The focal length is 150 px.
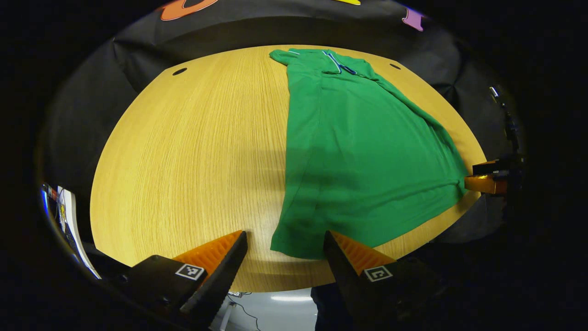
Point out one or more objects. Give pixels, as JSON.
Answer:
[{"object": "wooden table", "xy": [193, 151]}]

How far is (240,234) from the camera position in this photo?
117 mm

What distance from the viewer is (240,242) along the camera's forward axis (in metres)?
0.107
